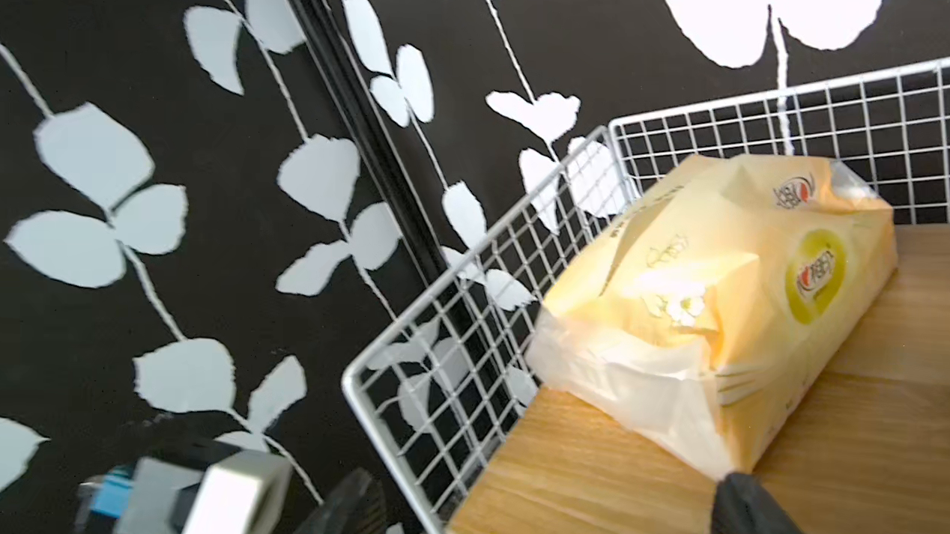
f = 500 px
1. How far in front of the tool tip does the pale yellow tissue pack @ <705, 308> sit along the gripper's pointing direction, ignoring sideways offset? (in mm)
65 mm.
2. If you want to line up with the pale yellow tissue pack @ <705, 308>, is it a left or a right move?
Right.
